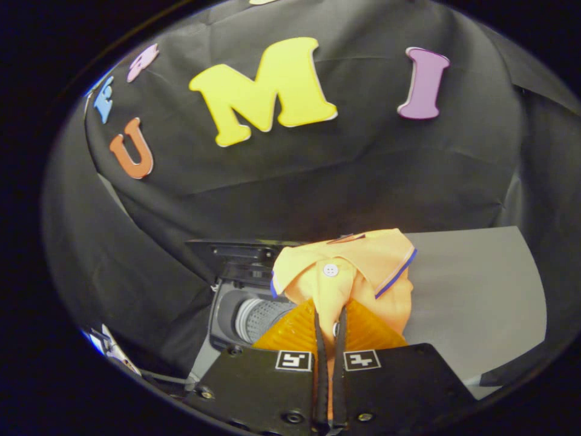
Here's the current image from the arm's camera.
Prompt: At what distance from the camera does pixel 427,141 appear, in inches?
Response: 17.5 in

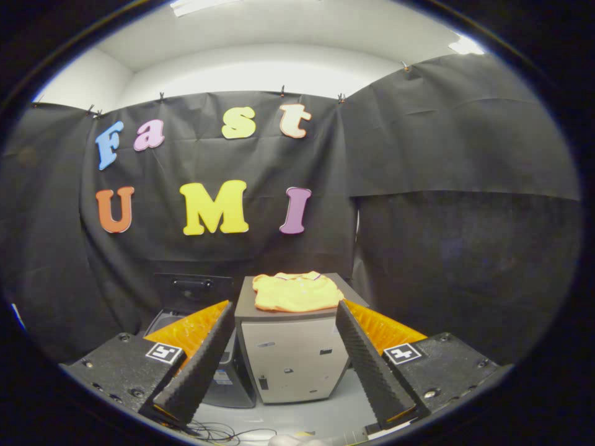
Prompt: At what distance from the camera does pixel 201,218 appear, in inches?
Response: 37.9 in

